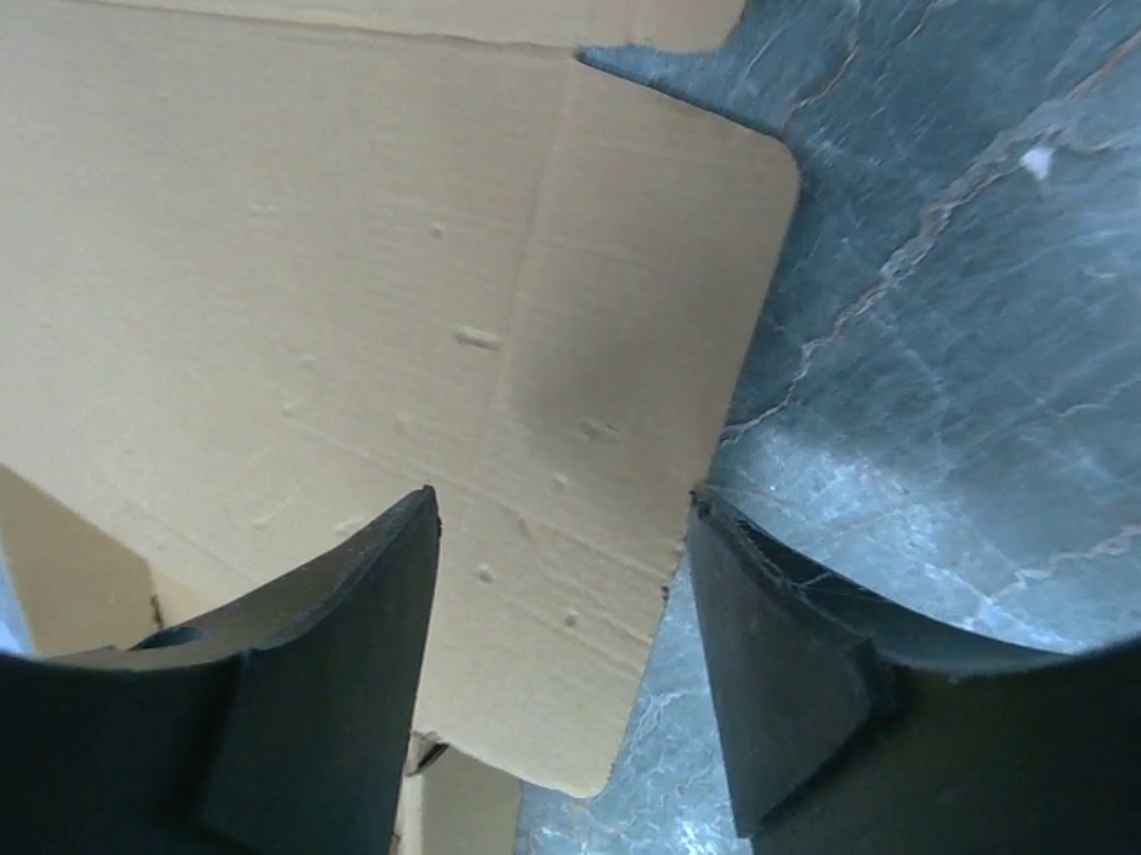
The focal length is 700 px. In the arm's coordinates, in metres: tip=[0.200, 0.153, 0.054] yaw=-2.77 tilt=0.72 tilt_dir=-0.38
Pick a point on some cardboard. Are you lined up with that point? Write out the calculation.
Cardboard: pixel (327, 268)
Spot straight below the gripper: (633, 452)
Offset right in the image ≈ -0.099 m
Offset up in the image ≈ 0.037 m
Image right, in the arm's axes = (cos(yaw), sin(yaw)) = (cos(-2.77), sin(-2.77)) = (-0.932, -0.363)
Image up, in the arm's axes = (-sin(yaw), cos(yaw)) = (0.363, -0.932)
Move = offset right × image right + offset up × image up = -0.099 × (-0.932, -0.363) + 0.037 × (0.363, -0.932) = (0.106, 0.001) m
Target = tip + move = (0.200, 0.153) + (0.106, 0.001) = (0.306, 0.154) m
Distance to move = √(0.106² + 0.001²) = 0.106 m
Lined up (within 0.02 m)? 0.106 ≥ 0.02, so no
